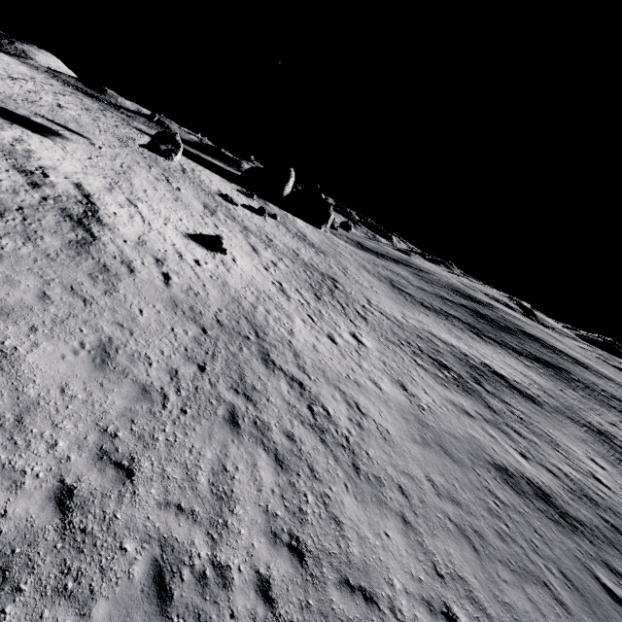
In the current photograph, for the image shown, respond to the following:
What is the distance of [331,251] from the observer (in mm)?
50812

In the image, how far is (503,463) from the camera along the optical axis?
1561 centimetres

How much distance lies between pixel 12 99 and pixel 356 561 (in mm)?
31775

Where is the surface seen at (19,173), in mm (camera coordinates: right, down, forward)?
(-12591, -5949, 13453)

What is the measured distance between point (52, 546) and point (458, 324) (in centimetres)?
4899

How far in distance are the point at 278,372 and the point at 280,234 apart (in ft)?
94.5

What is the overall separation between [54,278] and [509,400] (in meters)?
29.9

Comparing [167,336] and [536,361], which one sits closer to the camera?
[167,336]

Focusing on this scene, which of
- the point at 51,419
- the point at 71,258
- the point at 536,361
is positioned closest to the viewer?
the point at 51,419

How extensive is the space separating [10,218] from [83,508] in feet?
34.8

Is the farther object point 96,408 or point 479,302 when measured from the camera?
point 479,302

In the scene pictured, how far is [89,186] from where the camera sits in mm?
16719

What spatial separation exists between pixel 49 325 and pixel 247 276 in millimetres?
12179

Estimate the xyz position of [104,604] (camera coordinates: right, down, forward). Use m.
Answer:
(-3.17, 4.52, 4.78)

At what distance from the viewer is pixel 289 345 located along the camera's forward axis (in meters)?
15.1

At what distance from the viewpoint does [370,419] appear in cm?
1322

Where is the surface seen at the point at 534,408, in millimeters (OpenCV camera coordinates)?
(18725, 8200, 26109)

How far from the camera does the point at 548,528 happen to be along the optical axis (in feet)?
40.9

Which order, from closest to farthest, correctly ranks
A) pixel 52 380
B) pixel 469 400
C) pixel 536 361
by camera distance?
pixel 52 380, pixel 469 400, pixel 536 361

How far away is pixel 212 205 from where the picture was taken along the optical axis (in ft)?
97.7

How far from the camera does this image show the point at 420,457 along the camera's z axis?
12.7 meters

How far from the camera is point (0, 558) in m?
4.62

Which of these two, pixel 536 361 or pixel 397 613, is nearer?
pixel 397 613
